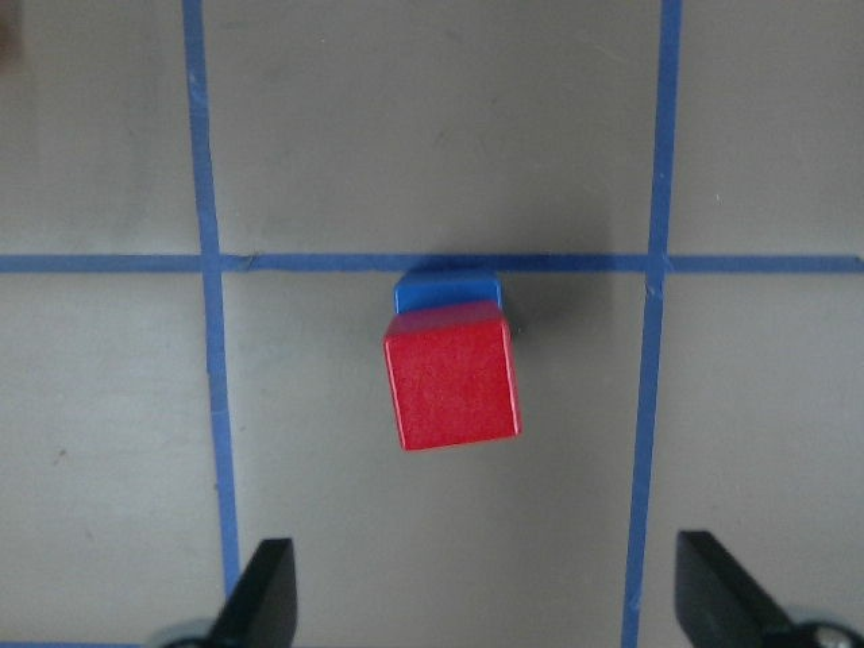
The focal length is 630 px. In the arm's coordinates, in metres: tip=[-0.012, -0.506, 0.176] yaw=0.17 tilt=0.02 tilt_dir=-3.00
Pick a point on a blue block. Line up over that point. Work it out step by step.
Blue block: at (419, 290)
Going straight down, the gripper lands at: (468, 440)
Gap right in the image: about -0.020 m
Gap up in the image: about 0.058 m
Image right, in the arm's axes = (cos(yaw), sin(yaw)) = (cos(0.17), sin(0.17)) = (0.986, 0.169)
Image up, in the arm's axes = (-sin(yaw), cos(yaw)) = (-0.169, 0.986)
Move = gap right * image right + gap up * image up = -0.020 * (0.986, 0.169) + 0.058 * (-0.169, 0.986) = (-0.030, 0.054) m
Target = tip + move = (-0.012, -0.506) + (-0.030, 0.054) = (-0.042, -0.452) m
Length of the move = sqrt((-0.030)^2 + 0.054^2) = 0.062 m
Lined up to begin with (within 0.02 m)? 0.062 >= 0.02, so no
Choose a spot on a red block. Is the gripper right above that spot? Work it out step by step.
Red block: at (448, 354)
Going straight down, the gripper lands at: (468, 440)
Gap right in the image: about -0.007 m
Gap up in the image: about 0.036 m
Image right, in the arm's axes = (cos(yaw), sin(yaw)) = (cos(0.17), sin(0.17)) = (0.986, 0.169)
Image up, in the arm's axes = (-sin(yaw), cos(yaw)) = (-0.169, 0.986)
Move = gap right * image right + gap up * image up = -0.007 * (0.986, 0.169) + 0.036 * (-0.169, 0.986) = (-0.013, 0.034) m
Target = tip + move = (-0.012, -0.506) + (-0.013, 0.034) = (-0.025, -0.472) m
Length of the move = sqrt((-0.013)^2 + 0.034^2) = 0.036 m
Lined up (within 0.02 m)? 0.036 >= 0.02, so no
